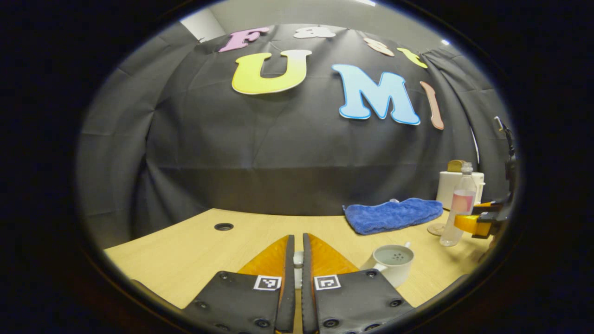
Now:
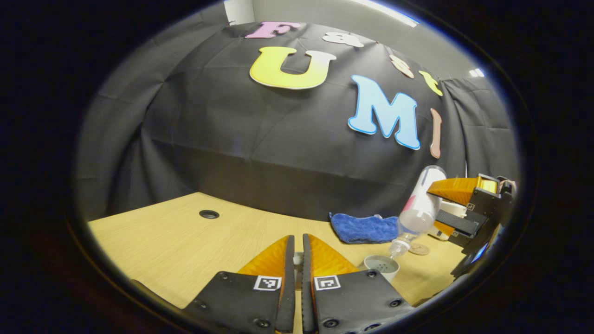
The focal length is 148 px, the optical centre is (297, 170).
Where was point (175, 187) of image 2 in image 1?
[191, 208]
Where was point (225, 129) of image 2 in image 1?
[222, 144]
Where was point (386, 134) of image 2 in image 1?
[381, 116]
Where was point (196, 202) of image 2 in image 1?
[211, 217]
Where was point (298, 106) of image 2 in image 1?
[287, 107]
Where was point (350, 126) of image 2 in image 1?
[342, 115]
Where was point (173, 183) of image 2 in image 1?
[189, 205]
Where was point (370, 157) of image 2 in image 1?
[371, 142]
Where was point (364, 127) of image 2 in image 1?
[357, 113]
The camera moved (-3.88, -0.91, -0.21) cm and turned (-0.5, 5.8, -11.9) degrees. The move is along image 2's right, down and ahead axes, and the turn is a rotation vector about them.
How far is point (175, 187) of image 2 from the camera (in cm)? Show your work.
In image 1: (191, 208)
Lens distortion: too large to triangulate
Depth ≈ 45.9 cm
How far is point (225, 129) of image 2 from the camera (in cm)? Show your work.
In image 1: (222, 144)
Lens distortion: too large to triangulate
Depth ≈ 46.3 cm
